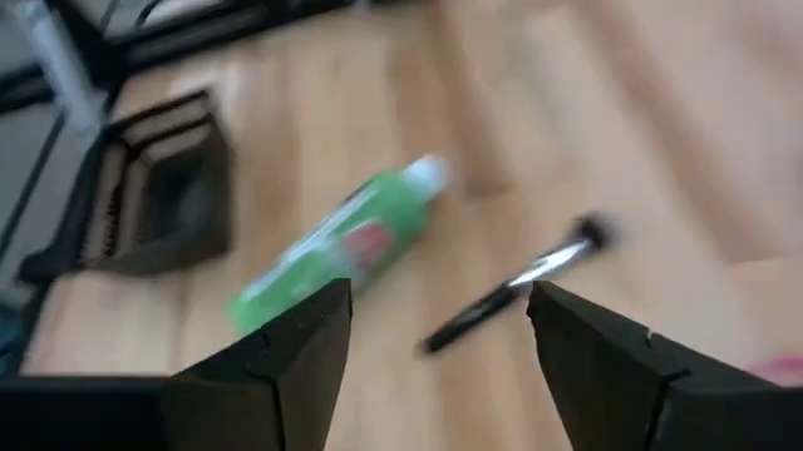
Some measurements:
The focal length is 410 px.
(1) To decrease the gap between the green bottle at <366, 232> and the silver ferrule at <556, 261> by moving only the green bottle at <366, 232>, do I sweep it left or right in the image?
Solution: right
(2) Which side of the silver ferrule, right or left in the camera view, faces away from the green bottle at <366, 232>?
Solution: right
